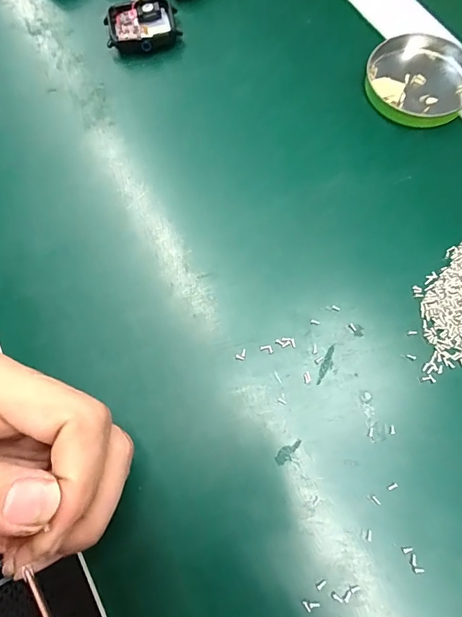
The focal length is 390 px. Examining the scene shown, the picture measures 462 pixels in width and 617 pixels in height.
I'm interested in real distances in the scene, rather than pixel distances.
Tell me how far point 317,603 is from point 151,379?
12.3cm

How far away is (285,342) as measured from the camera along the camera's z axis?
0.650 feet

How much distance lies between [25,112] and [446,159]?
0.263 metres

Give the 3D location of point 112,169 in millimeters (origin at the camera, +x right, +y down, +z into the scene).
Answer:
(-71, -82, 241)

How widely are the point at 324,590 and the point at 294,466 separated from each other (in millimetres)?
50

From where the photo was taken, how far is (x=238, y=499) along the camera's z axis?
17.7 centimetres

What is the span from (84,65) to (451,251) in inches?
10.08

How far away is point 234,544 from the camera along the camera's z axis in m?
0.171

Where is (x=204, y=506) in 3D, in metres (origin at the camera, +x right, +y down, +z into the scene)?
(-0.012, 0.090, 0.177)

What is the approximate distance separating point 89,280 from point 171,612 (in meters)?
0.162

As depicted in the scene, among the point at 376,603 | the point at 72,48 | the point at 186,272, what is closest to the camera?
the point at 376,603

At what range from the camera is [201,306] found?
0.681 ft

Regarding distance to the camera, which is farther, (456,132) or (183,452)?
(456,132)

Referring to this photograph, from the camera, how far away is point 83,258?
224 mm

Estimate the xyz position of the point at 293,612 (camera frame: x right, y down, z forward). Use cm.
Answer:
(2.6, 12.7, 15.8)

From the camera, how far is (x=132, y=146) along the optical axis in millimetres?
248

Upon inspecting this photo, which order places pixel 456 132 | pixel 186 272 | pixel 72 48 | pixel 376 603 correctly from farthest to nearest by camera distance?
1. pixel 72 48
2. pixel 456 132
3. pixel 186 272
4. pixel 376 603

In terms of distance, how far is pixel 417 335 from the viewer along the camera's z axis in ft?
0.642

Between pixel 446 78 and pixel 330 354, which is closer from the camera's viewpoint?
pixel 330 354

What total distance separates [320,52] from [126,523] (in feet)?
0.988

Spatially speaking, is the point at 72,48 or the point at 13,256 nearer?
the point at 13,256

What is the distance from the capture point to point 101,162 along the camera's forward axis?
243mm

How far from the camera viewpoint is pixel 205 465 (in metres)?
0.182
